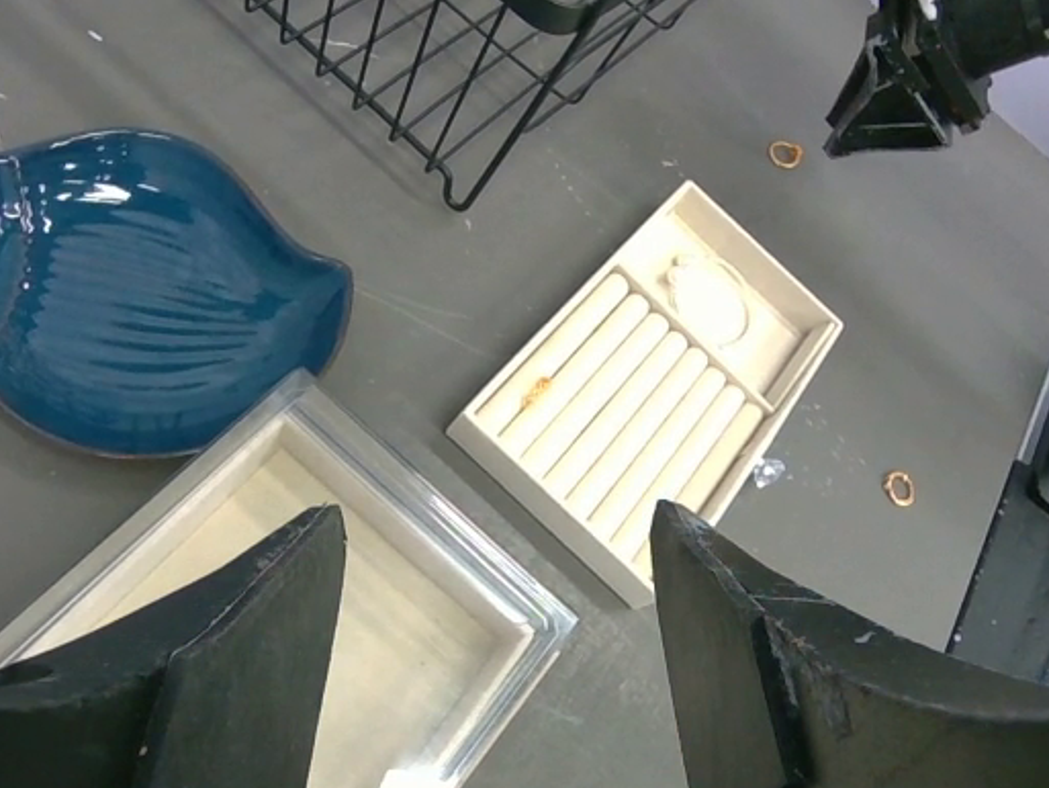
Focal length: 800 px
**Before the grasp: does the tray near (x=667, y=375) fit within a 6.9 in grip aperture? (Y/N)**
Y

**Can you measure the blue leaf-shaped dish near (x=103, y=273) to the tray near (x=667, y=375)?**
about 11.5 in

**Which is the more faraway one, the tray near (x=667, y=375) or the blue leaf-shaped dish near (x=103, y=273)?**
the tray

